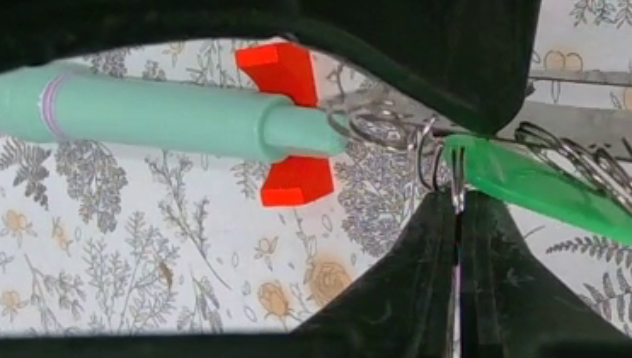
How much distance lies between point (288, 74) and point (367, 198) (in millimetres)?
69

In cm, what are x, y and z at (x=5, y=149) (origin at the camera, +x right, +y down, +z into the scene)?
(-18.9, -2.1, 51.3)

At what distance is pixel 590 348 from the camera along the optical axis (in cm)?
3.2

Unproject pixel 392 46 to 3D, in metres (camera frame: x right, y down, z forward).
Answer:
(0.011, -0.019, 0.104)

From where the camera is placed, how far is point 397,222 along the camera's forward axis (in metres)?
0.350

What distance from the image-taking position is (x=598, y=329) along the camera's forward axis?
79 millimetres

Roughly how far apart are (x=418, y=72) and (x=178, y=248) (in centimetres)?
34.5

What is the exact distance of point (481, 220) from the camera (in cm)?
12.0

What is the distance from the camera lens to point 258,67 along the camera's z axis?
1.143ft

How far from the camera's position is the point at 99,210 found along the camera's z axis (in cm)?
47.4

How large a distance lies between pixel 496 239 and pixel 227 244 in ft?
1.040

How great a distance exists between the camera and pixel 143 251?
45.9 cm

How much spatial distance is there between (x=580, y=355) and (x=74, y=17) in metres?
0.047

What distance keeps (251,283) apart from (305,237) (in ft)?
0.159

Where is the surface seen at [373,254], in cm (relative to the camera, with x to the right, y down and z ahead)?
(3.0, 3.6, 36.2)

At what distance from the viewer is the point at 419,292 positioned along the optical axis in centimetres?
9.2

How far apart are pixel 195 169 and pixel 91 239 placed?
0.102 meters

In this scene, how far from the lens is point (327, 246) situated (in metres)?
0.378
